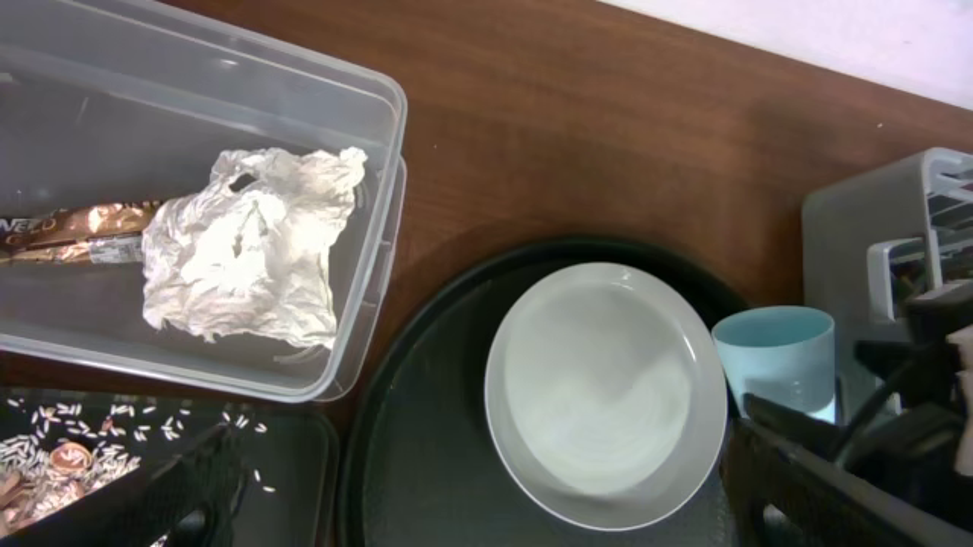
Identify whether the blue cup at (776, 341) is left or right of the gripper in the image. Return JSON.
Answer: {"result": "right"}
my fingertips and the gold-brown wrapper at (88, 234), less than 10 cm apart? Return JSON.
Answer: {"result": false}
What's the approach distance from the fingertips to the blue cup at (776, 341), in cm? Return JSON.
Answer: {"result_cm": 23.3}
